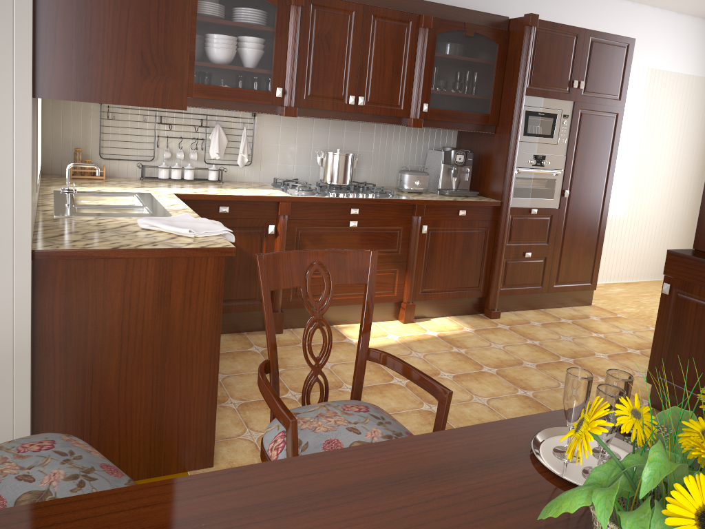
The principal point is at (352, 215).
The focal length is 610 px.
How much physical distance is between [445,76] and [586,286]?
2006mm

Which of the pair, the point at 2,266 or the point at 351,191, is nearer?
the point at 2,266

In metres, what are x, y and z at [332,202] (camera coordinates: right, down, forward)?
(-0.12, -0.08, 3.60)

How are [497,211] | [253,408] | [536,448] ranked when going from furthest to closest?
[497,211] → [253,408] → [536,448]

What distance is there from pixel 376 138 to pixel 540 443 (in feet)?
11.1

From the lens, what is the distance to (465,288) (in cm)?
416

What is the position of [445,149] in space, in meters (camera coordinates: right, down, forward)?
(0.65, -0.46, 4.26)

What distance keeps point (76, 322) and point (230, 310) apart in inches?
61.7

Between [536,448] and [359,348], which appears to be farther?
[359,348]

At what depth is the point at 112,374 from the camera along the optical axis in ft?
6.47

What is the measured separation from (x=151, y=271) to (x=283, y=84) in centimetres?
177

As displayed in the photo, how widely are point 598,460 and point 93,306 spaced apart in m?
1.53

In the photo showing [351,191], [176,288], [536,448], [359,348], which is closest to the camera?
[536,448]

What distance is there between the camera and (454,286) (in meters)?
4.10

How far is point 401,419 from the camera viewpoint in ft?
8.75

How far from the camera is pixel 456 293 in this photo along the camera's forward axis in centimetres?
413

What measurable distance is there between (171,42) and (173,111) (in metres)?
1.85

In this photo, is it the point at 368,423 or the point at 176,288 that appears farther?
the point at 176,288

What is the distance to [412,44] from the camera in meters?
3.76

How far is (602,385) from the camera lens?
0.96 m

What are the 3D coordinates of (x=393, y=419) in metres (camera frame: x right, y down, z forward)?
(0.10, 0.49, 1.45)

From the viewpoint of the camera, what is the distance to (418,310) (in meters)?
4.04

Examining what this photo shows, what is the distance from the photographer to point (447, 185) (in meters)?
4.19
